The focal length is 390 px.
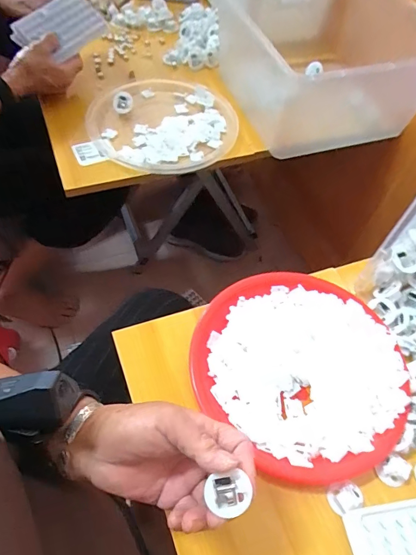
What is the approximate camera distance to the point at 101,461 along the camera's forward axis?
10.63 inches

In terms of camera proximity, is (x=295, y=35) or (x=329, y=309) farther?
(x=295, y=35)

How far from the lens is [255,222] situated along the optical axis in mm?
1237

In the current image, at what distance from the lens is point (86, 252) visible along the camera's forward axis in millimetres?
1076

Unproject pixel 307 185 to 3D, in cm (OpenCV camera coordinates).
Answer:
(28.4, -26.0, 113.7)

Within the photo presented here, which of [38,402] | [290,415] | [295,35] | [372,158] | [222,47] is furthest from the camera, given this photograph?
[372,158]

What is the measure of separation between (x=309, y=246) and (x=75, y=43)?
849 millimetres

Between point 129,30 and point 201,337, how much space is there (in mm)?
709

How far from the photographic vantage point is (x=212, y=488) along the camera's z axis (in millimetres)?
257

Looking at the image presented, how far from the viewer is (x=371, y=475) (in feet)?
1.209

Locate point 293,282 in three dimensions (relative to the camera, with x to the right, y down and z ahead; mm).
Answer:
(104, 8, 473)

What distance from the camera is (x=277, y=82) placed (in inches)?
26.40

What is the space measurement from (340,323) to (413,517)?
20.1cm

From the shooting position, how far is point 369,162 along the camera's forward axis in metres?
1.038

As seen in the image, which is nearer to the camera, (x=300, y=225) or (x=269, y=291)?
(x=269, y=291)

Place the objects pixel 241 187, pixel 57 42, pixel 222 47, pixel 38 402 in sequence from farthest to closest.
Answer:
pixel 241 187, pixel 222 47, pixel 57 42, pixel 38 402

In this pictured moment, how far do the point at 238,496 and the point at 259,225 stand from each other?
105.1 cm

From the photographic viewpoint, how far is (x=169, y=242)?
1108 mm

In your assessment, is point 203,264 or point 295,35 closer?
point 295,35

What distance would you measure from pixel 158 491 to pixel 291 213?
3.389ft

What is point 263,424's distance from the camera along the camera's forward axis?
37.9 centimetres

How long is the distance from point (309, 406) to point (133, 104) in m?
0.551

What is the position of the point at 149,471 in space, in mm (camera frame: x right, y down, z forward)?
(-44, 147, 282)
